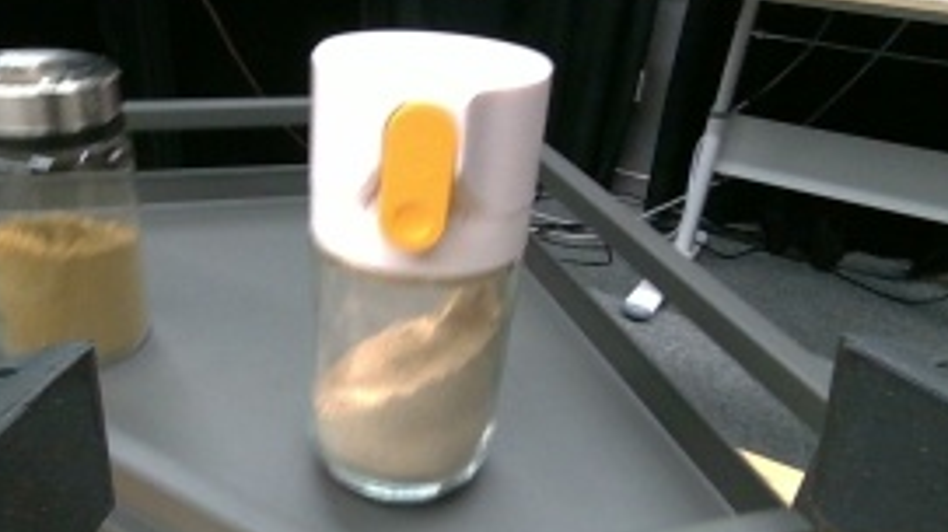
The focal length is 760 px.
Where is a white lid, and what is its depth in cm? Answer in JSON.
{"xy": [470, 82], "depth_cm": 16.6}
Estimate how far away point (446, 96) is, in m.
0.165
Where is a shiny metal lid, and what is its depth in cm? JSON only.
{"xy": [19, 92], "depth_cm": 23.6}
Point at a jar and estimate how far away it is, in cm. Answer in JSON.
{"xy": [43, 155], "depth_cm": 24.5}
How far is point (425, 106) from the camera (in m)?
0.162
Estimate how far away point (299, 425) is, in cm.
26.2
